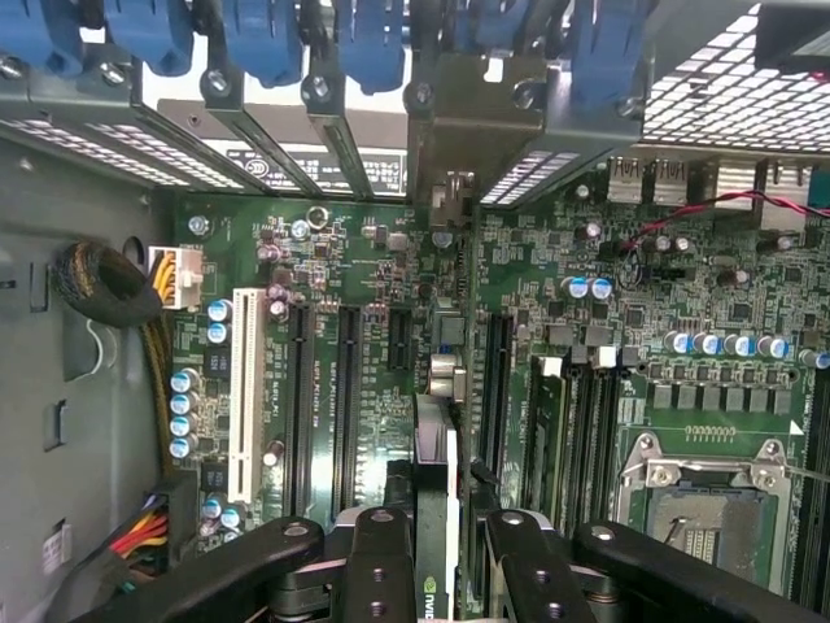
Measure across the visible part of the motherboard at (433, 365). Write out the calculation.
Real span ≈ 27.4 cm
Edges: (175, 346), (815, 395)
Apparent span = √((815 − 175)² + (395 − 346)²) = 642 px
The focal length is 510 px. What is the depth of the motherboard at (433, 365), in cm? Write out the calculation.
Depth = focal length × real span ÷ apparent span = 510 × 27.4 ÷ 642 = 21.8 cm
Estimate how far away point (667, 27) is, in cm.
8.9
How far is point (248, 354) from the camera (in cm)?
20.1
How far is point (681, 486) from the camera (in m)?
0.218
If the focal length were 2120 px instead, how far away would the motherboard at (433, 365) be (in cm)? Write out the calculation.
Depth = focal length × real span ÷ apparent span = 2120 × 27.4 ÷ 642 = 90.5 cm
